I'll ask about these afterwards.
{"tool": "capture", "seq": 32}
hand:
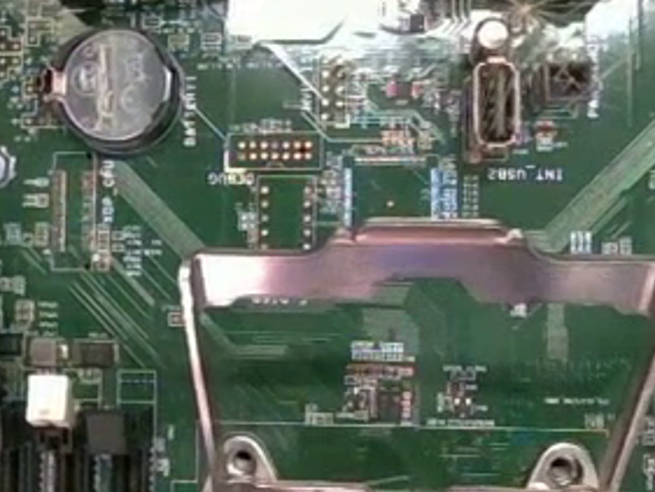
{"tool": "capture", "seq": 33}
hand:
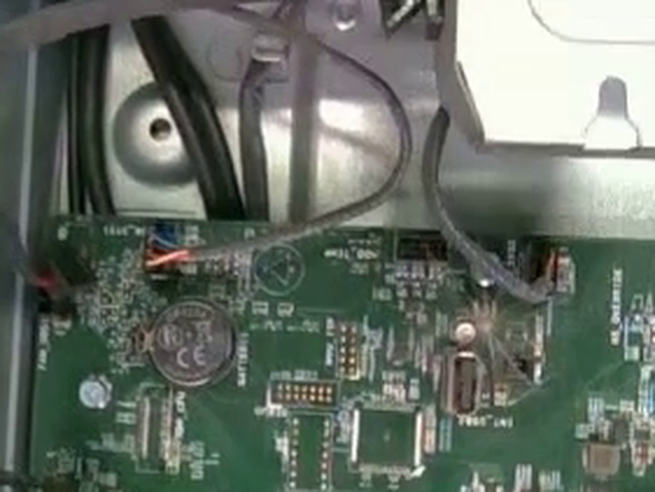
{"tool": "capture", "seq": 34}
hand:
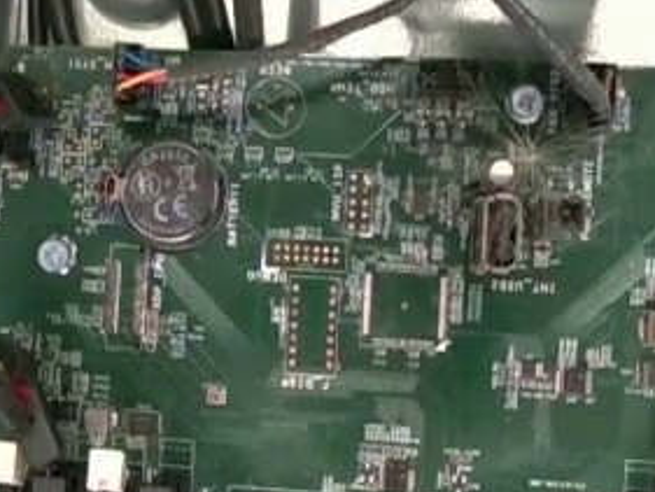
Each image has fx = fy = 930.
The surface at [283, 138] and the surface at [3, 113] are 2 inches apart.
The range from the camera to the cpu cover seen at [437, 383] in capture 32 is 6 inches.
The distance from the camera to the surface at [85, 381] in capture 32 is 6 inches.
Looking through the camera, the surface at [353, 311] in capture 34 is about 7 inches away.
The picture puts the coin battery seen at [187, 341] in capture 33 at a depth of 9 inches.
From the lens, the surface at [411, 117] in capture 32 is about 6 inches away.
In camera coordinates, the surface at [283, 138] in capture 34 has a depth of 8 inches.
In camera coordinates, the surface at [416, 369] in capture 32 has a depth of 6 inches.
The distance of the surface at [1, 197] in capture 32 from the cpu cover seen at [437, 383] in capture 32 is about 3 inches.
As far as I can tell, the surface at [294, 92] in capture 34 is 8 inches from the camera.
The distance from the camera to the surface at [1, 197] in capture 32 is 7 inches.
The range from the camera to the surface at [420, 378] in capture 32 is 6 inches.
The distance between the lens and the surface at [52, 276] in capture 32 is 7 inches.
